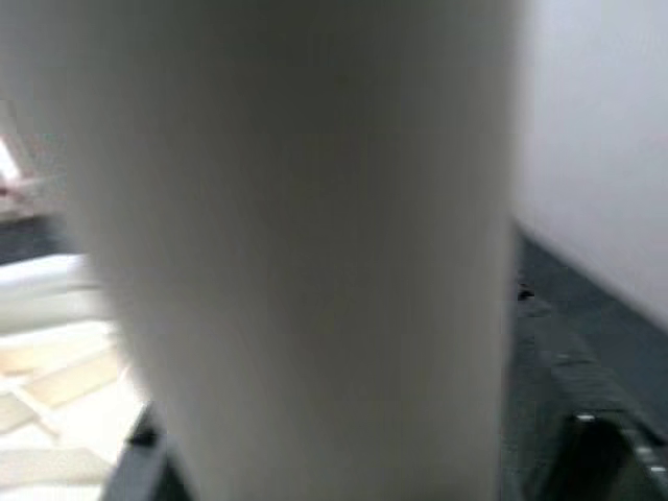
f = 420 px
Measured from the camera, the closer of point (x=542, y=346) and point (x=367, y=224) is point (x=367, y=224).
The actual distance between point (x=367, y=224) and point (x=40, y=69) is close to 32 millimeters.
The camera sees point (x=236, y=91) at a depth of 36 millimeters.
